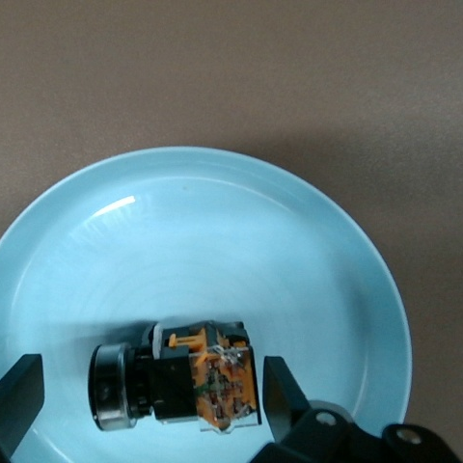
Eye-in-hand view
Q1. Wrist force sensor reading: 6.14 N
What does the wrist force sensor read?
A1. The wrist force sensor reads 6.14 N.

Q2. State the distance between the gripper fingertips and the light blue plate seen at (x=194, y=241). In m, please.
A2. It measures 0.063 m.

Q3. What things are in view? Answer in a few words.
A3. Plate, black and orange component, gripper fingers, brown surface

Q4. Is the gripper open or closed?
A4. The gripper is open.

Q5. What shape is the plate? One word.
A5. Round

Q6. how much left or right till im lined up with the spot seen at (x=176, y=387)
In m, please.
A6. About 0.010 m right.

